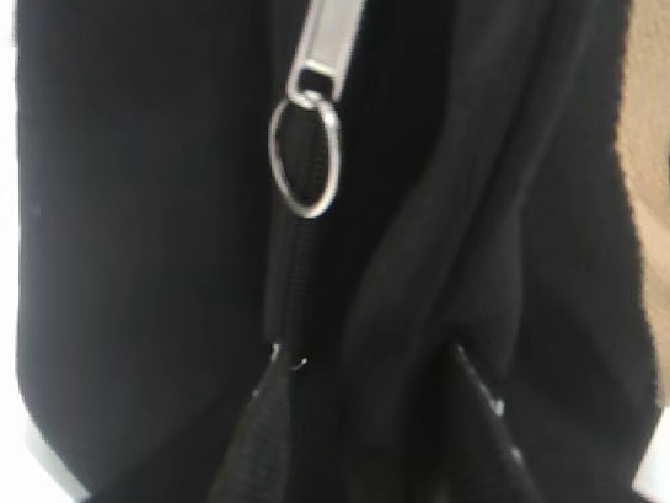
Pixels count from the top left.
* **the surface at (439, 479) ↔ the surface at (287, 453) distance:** 3.0 cm
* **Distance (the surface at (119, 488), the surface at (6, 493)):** 12.1 cm
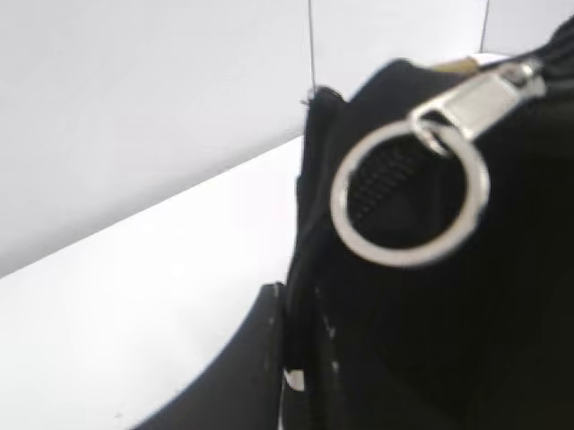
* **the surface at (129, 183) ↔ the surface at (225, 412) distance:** 41.3 cm
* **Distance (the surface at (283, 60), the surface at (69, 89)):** 24.5 cm
